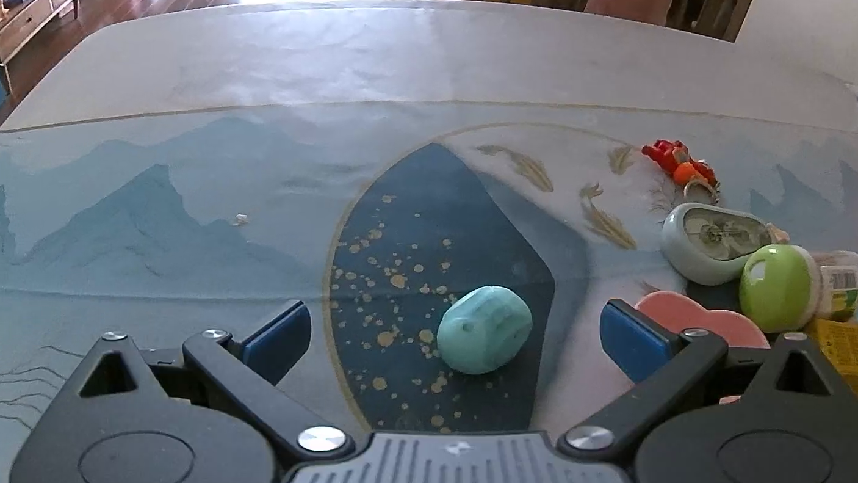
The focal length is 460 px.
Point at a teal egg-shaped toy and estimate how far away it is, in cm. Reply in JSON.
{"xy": [483, 330], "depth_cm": 16.0}
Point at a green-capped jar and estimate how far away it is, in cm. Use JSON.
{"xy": [775, 288], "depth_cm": 17.3}
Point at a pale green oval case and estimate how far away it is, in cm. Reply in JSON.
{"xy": [709, 243], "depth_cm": 21.3}
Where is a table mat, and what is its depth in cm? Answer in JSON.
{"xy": [156, 228], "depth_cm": 19.1}
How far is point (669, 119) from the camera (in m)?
0.321
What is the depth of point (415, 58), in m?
0.328
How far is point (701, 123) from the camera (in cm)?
32.7
